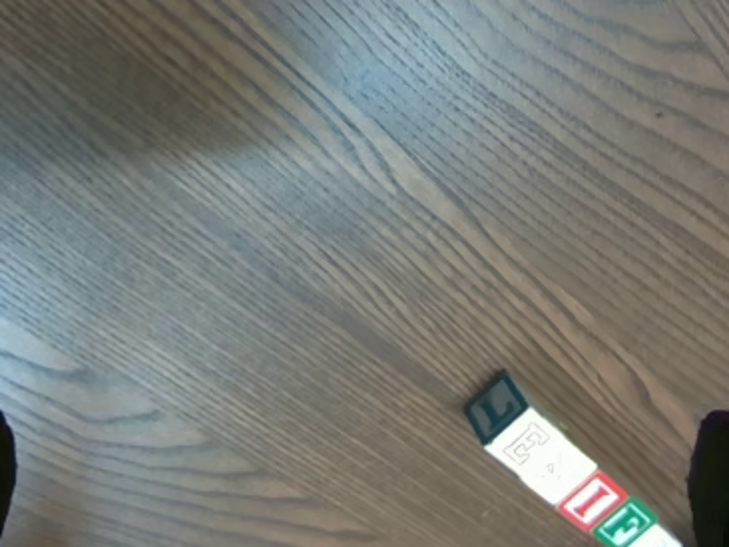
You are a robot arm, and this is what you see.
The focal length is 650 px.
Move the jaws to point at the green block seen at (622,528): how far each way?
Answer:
Right 147 mm and down 224 mm
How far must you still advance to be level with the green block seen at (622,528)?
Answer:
162 mm
